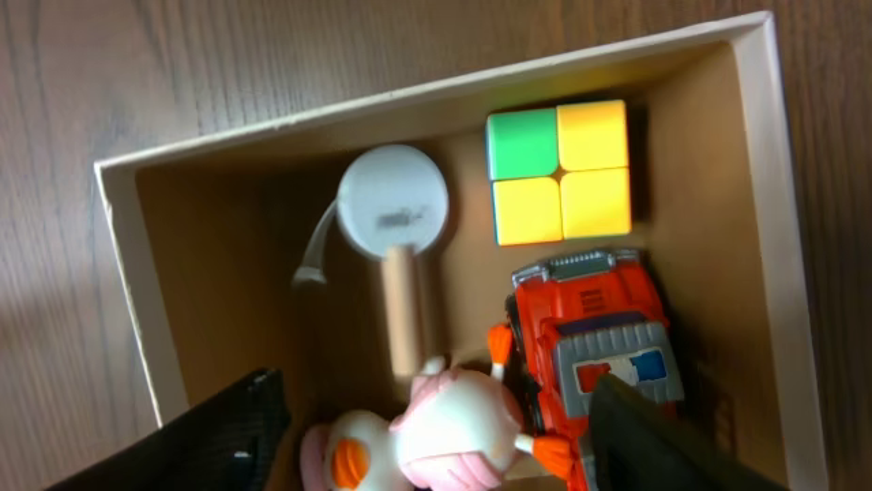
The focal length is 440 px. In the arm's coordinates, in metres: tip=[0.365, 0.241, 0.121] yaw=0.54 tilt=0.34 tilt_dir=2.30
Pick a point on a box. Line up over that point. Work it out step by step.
Box: at (215, 199)
Where the gripper would land: (450, 289)
Error right in the picture ~ -0.097 m
Error up in the picture ~ 0.045 m
Picture right, in the arm's axes = (cos(yaw), sin(yaw)) = (cos(0.54), sin(0.54)) = (0.858, 0.514)
Picture up, in the arm's axes = (-sin(yaw), cos(yaw)) = (-0.514, 0.858)
Move = error right * picture right + error up * picture up = -0.097 * (0.858, 0.514) + 0.045 * (-0.514, 0.858) = (-0.106, -0.011) m
Target = tip + move = (0.365, 0.241) + (-0.106, -0.011) = (0.259, 0.230) m
Distance to move = sqrt((-0.106)**2 + (-0.011)**2) = 0.107 m
Already lined up (within 0.02 m)? 0.107 >= 0.02, so no
